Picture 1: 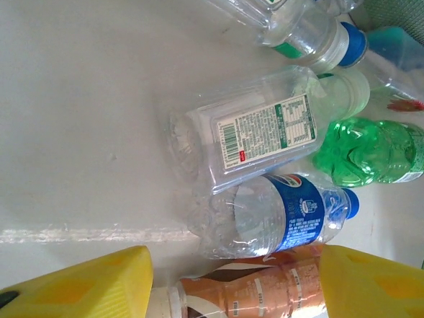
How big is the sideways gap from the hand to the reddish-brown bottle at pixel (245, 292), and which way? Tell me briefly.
Around 0.8 cm right.
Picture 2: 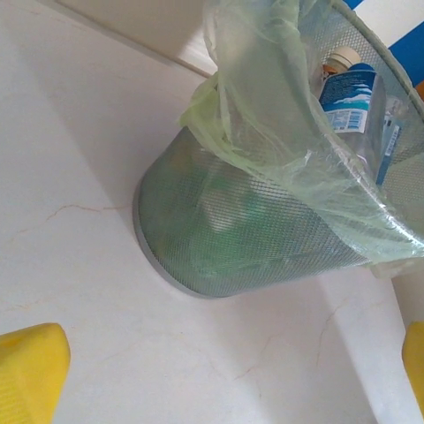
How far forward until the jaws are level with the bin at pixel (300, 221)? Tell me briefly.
Around 16.4 cm to go.
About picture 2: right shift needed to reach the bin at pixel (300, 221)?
yes
